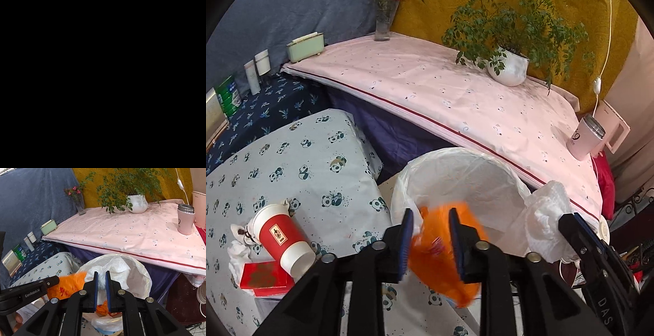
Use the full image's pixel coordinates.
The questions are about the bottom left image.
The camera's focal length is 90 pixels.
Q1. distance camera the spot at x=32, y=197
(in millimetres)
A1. 709 millimetres

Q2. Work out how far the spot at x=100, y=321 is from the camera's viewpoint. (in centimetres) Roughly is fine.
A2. 17 centimetres

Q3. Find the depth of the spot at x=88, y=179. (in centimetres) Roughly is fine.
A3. 47 centimetres

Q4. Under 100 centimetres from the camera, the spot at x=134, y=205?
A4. yes

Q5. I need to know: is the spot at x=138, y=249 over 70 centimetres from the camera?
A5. no

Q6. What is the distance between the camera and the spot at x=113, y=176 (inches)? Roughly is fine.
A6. 22 inches

